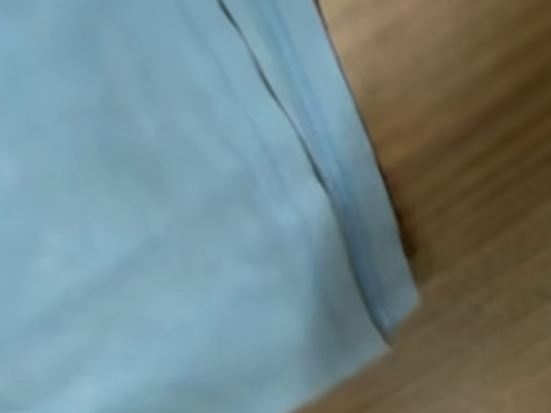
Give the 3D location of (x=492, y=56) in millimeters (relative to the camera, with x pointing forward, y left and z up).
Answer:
(178, -55, 38)

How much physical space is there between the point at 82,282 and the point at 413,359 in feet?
0.344

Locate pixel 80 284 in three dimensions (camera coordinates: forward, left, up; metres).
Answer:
(0.227, 0.061, -0.025)

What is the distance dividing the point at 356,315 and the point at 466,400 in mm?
42

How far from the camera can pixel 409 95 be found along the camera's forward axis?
0.186 meters

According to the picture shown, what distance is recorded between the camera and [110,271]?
223 mm

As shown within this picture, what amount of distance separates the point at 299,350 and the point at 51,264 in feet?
0.270

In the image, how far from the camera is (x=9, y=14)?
204 millimetres

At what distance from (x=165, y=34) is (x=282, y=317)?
88 mm

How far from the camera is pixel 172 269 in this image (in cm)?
21.7

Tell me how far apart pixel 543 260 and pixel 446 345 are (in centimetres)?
3.7

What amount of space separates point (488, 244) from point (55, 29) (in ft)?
0.441

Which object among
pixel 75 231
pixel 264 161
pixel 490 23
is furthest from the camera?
pixel 75 231

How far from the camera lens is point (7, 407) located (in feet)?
0.817

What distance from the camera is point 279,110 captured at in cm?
19.5

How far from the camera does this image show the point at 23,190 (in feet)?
0.724

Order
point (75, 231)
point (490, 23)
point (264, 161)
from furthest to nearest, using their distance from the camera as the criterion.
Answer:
point (75, 231) → point (264, 161) → point (490, 23)

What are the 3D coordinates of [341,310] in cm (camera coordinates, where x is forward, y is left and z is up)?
(20.9, -2.0, -3.1)

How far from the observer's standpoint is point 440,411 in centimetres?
21.2

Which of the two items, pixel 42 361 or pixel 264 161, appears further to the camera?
pixel 42 361

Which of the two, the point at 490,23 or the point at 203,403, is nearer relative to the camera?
the point at 490,23

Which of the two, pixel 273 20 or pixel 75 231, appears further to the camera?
pixel 75 231

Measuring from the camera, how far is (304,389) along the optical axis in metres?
0.220
